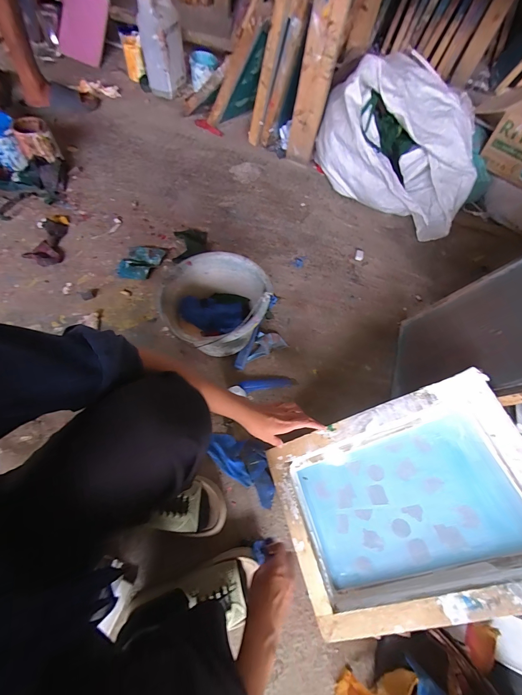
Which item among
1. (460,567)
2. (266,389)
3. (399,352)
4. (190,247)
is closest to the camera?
(460,567)

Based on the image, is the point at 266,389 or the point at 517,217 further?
the point at 517,217

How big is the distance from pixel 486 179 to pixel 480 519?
1308mm

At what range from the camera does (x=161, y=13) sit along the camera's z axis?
1139 mm

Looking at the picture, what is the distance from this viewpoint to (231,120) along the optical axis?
1.265 m

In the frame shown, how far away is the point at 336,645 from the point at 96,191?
134.2 centimetres

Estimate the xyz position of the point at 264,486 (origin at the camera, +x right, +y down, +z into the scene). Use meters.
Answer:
(0.007, 0.290, 0.608)

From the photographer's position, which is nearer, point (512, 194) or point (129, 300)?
point (129, 300)

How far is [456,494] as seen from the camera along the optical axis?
1.590ft

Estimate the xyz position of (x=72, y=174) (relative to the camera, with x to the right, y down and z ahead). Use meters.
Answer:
(-0.652, -0.597, 1.003)

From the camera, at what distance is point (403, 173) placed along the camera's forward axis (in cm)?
107.3

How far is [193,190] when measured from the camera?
3.414 ft

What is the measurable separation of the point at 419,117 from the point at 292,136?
1.440 ft

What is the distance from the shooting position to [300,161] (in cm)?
119.2

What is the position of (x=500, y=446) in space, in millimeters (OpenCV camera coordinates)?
(371, 154, 450)

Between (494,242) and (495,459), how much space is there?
3.217ft

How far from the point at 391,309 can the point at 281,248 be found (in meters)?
0.397

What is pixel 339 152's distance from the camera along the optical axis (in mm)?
1023

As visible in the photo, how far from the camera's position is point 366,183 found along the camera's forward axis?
1.027 meters

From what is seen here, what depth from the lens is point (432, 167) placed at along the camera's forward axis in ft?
3.370

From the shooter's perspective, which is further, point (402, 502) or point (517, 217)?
point (517, 217)

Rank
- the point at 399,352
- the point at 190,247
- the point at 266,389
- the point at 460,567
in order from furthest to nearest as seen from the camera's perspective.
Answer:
the point at 190,247 → the point at 399,352 → the point at 266,389 → the point at 460,567

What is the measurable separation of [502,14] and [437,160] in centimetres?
152.5
